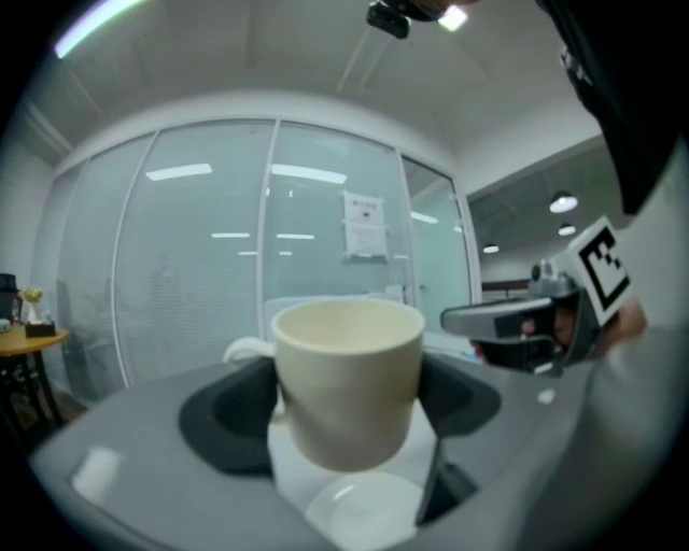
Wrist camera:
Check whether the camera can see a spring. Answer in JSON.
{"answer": false}

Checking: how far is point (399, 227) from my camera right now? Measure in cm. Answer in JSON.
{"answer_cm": 119.3}

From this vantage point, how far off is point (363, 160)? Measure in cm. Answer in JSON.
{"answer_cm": 114.5}

